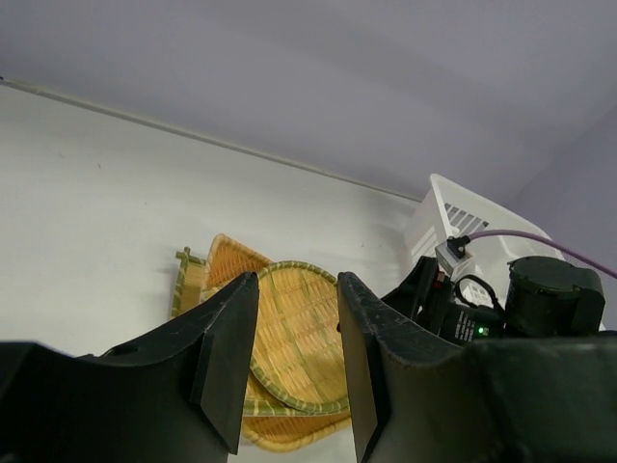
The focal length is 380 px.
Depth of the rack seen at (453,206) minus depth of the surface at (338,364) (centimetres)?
29.0
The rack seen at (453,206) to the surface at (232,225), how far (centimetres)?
42.7
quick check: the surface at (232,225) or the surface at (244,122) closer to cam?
surface at (232,225)
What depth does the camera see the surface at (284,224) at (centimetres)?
66.2
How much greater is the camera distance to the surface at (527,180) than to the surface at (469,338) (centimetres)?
64.0
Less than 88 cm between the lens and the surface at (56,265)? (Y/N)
Y
